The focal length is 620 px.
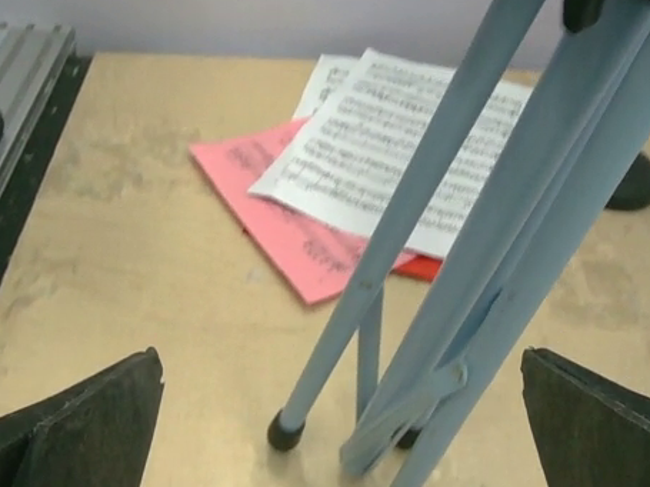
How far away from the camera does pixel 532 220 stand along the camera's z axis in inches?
7.92

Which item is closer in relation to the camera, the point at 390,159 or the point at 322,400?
the point at 322,400

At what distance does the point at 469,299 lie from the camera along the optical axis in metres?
0.23

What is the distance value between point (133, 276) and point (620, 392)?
410mm

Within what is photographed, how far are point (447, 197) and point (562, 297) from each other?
132 mm

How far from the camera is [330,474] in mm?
369

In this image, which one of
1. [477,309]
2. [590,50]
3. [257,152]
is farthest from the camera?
[257,152]

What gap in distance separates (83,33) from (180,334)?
1.487ft

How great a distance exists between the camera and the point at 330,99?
2.131 ft

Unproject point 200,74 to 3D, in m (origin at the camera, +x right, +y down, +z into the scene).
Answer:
(-0.136, -0.185, 0.677)

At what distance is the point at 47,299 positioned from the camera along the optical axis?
44.6cm

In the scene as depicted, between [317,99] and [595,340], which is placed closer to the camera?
[595,340]

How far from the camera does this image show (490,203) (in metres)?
0.20

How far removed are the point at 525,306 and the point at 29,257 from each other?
0.39 meters

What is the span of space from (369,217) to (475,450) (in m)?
0.21

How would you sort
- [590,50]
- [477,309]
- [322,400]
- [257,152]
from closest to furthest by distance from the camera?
[590,50] → [477,309] → [322,400] → [257,152]

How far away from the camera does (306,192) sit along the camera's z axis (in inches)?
21.30

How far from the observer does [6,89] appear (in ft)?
2.03

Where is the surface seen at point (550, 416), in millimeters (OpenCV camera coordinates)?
(46, 35, 125)

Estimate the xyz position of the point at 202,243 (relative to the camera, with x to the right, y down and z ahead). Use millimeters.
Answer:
(-96, -1, 494)

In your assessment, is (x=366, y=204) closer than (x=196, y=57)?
Yes

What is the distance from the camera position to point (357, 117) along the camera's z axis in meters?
0.63

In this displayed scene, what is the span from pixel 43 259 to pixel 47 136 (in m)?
0.16
